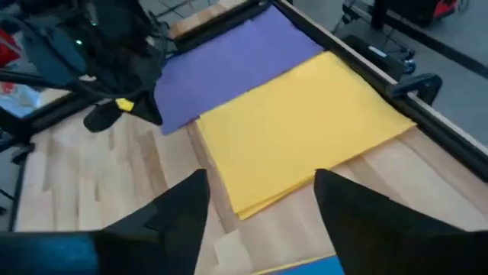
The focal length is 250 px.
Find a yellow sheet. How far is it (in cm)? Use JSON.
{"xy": [307, 121], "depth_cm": 44.0}
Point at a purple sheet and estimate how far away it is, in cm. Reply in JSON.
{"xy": [239, 60], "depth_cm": 58.4}
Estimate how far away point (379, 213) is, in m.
0.07
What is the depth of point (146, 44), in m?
0.61
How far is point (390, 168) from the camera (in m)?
0.36
